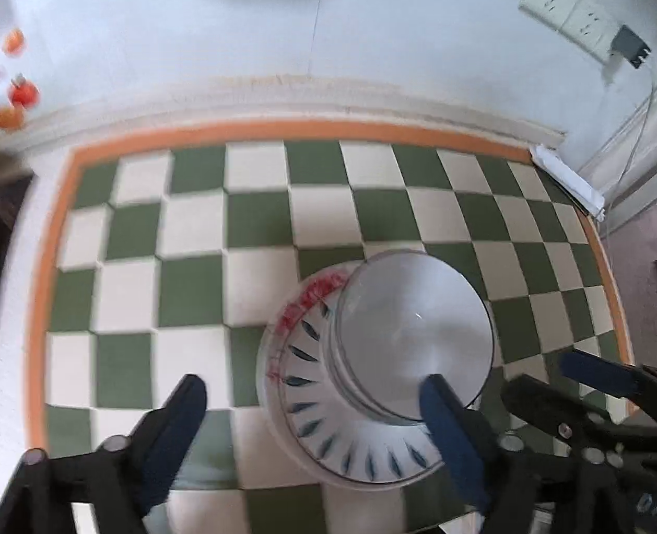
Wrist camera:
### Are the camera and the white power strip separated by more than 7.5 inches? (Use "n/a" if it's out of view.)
Yes

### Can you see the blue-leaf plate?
Yes

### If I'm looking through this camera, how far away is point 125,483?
Around 2.1 inches

